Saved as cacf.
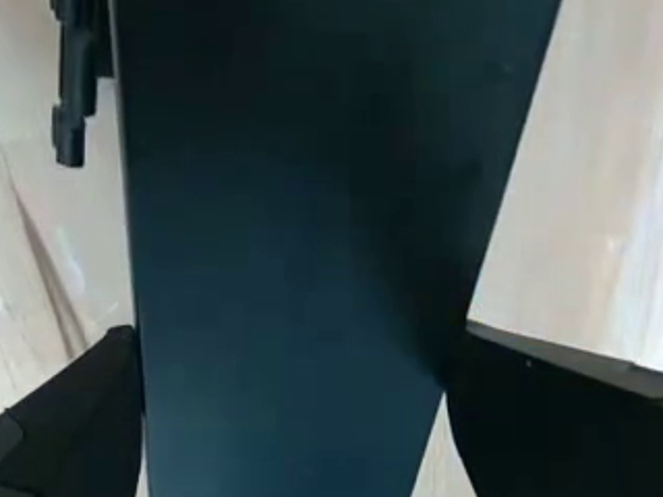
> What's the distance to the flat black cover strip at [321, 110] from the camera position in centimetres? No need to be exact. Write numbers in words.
Eight centimetres
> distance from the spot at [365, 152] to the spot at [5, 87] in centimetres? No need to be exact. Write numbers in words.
Ten centimetres
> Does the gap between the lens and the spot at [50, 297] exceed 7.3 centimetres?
Yes
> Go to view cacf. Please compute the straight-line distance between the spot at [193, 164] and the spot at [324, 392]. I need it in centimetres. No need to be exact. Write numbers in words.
Four centimetres
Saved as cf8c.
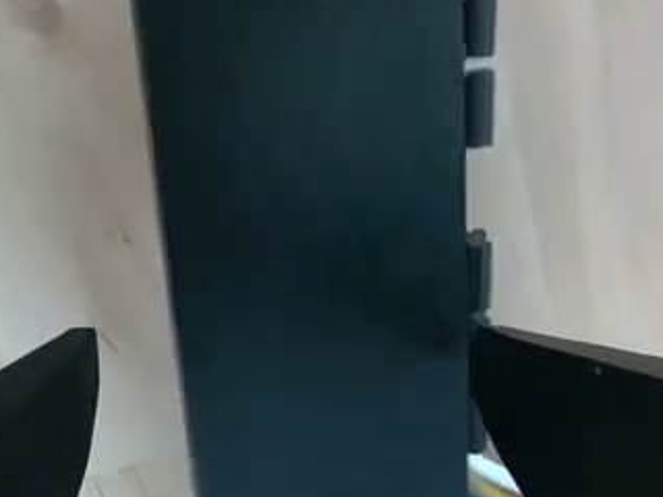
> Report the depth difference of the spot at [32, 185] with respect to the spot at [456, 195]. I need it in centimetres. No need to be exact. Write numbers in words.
Four centimetres
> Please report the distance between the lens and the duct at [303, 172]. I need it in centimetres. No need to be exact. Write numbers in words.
Ten centimetres
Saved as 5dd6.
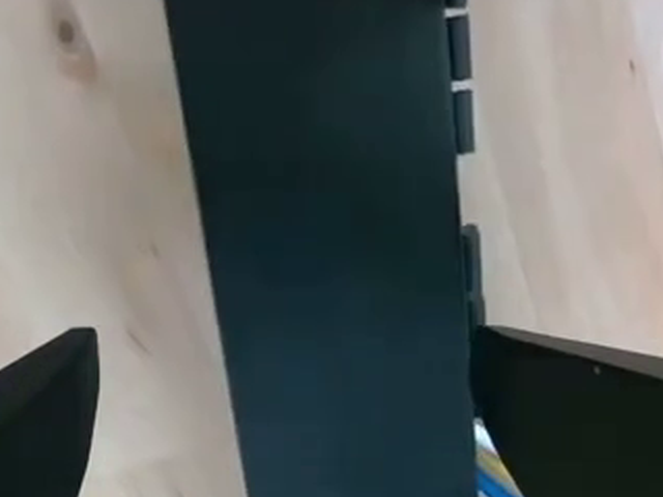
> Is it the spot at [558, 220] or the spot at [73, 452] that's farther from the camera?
The spot at [558, 220]
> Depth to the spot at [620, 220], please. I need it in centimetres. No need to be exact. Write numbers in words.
Twenty centimetres
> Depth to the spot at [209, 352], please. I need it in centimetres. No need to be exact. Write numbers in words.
Nineteen centimetres
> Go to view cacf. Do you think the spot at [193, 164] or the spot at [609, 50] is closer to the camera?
The spot at [193, 164]
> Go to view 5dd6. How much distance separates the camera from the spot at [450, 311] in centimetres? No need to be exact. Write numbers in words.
Twelve centimetres
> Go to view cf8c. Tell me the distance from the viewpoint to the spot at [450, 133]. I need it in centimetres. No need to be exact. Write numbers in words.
Eleven centimetres
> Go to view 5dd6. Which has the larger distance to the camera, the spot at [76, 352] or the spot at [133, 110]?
The spot at [133, 110]
